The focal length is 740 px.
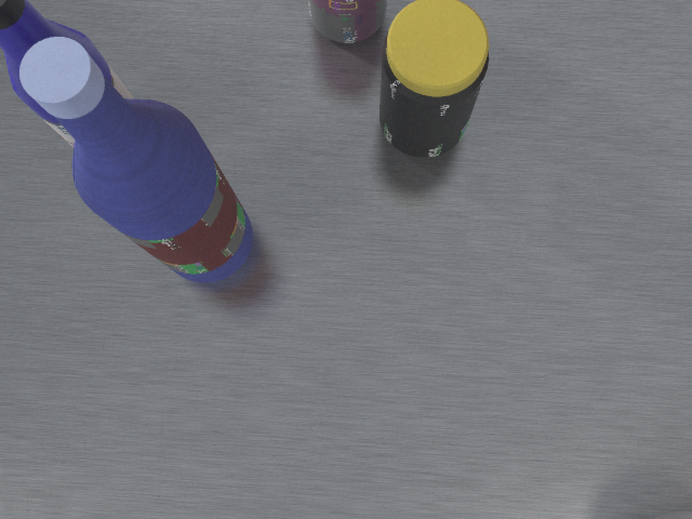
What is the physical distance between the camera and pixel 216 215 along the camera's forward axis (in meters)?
0.473

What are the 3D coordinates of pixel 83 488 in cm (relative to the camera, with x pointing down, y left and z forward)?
(17.5, 20.1, 56.4)

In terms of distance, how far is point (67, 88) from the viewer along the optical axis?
1.003 ft

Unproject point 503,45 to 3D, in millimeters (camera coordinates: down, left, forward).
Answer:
(-183, -135, 630)

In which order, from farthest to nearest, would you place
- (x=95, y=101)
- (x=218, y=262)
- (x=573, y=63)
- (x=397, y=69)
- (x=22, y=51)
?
(x=573, y=63)
(x=218, y=262)
(x=397, y=69)
(x=22, y=51)
(x=95, y=101)

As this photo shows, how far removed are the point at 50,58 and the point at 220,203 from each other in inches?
6.89

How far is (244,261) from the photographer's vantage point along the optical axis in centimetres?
59.7

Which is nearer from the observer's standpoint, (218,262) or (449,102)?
(449,102)

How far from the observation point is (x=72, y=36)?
1.533ft

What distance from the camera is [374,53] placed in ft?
2.073

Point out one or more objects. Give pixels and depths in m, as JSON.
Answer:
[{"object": "jar", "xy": [431, 76], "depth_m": 0.485}, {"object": "bottle", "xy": [141, 165], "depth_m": 0.379}]

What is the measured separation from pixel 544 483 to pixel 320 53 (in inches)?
15.54

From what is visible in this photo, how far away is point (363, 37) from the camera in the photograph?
2.048ft

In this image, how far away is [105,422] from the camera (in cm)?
57.4

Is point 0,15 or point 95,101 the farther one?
point 0,15

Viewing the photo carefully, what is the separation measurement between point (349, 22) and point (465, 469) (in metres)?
0.364

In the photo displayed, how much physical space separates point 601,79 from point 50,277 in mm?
487

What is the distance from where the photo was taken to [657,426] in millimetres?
563
